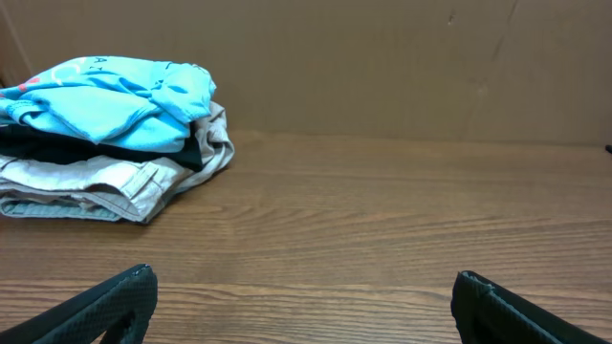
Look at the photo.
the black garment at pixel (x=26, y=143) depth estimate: 12.5 inches
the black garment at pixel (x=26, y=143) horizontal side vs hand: left
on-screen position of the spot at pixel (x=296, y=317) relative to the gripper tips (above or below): below
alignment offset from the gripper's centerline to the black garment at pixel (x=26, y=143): 11.5 inches to the left and 1.6 inches down
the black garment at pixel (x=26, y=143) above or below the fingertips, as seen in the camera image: above
